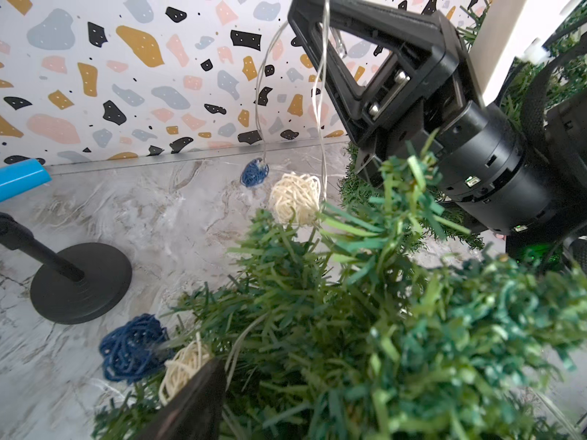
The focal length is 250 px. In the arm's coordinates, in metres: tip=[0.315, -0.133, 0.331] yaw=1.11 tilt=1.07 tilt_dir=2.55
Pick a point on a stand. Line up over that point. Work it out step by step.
Stand: pixel (80, 282)
Where the gripper would land: (266, 394)
Gap right in the image ~ -0.275 m
Gap up in the image ~ 0.122 m
Image right, in the arm's axes = (cos(yaw), sin(yaw)) = (cos(1.11), sin(1.11)) = (0.445, 0.896)
Image up, in the arm's axes = (-sin(yaw), cos(yaw)) = (-0.896, 0.445)
Move = gap right * image right + gap up * image up = -0.275 * (0.445, 0.896) + 0.122 * (-0.896, 0.445) = (-0.232, -0.192) m
Goal = tip + move = (0.315, -0.133) + (-0.232, -0.192) = (0.083, -0.325) m
Distance to move = sqrt((-0.232)**2 + (-0.192)**2) = 0.301 m
Lined up before moving (within 0.02 m)? 0.301 >= 0.02, so no
